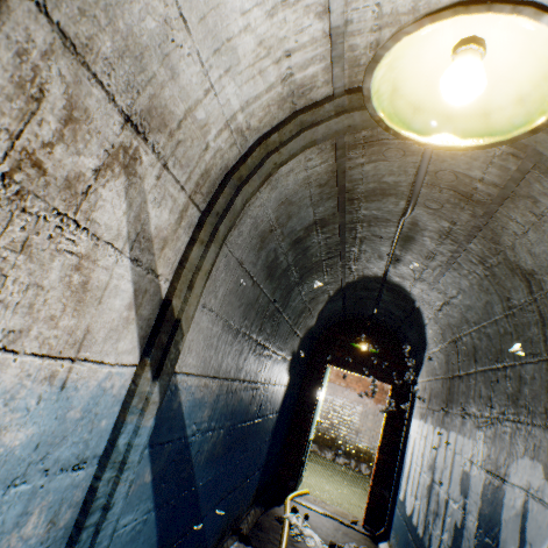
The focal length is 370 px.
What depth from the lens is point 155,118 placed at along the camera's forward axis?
1.08 metres

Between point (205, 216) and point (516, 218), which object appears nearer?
point (205, 216)

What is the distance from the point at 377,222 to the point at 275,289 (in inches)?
38.0

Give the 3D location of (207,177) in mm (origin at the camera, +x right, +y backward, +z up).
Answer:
(-275, -1480, 400)

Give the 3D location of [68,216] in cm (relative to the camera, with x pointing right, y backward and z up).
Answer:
(-53, -91, 15)

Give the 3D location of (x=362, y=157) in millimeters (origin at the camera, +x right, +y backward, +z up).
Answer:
(497, -2126, 673)

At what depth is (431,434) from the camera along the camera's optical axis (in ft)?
14.5

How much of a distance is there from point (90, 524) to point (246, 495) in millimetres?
3282

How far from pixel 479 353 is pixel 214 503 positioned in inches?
94.8

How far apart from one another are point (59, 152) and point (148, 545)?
202 cm

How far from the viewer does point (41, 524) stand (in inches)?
44.4

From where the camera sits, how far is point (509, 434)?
8.05 feet

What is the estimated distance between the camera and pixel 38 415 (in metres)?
1.00

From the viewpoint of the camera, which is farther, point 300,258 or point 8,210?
point 300,258

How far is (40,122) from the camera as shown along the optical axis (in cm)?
76

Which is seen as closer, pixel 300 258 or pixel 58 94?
pixel 58 94

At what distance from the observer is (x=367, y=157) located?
213 cm

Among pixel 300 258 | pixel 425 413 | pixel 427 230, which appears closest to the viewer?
pixel 427 230

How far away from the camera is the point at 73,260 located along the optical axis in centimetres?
97

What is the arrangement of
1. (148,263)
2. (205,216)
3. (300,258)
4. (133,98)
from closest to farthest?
1. (133,98)
2. (148,263)
3. (205,216)
4. (300,258)

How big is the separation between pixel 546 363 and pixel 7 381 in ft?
8.02

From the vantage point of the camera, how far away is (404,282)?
4165mm

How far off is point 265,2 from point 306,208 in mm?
1452
